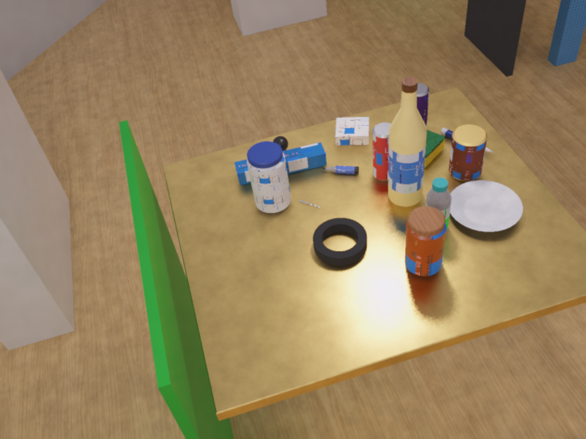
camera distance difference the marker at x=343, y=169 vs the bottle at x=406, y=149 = 0.20 m
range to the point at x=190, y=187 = 1.46 m
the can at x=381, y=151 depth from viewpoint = 1.34 m
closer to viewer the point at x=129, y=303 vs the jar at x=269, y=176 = The jar at x=269, y=176
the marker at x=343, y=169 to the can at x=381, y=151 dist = 0.12 m
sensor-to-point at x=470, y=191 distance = 1.34 m
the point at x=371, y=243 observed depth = 1.28 m
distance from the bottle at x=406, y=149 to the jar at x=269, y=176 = 0.29 m
